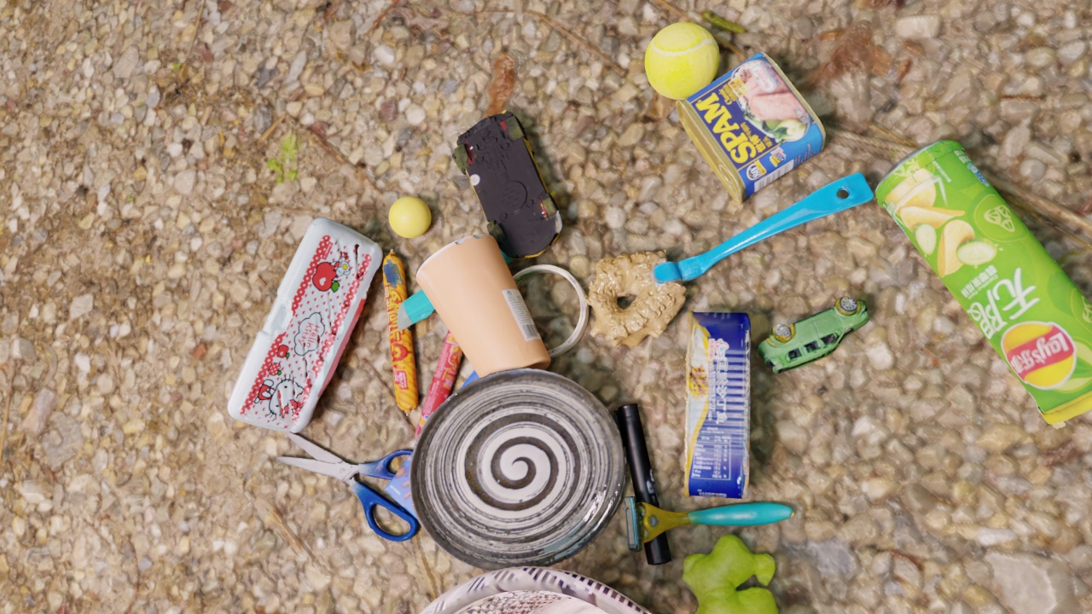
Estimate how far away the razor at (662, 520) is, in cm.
62.1
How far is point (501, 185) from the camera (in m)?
0.707
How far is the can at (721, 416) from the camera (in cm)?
61.9
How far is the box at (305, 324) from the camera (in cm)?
73.6
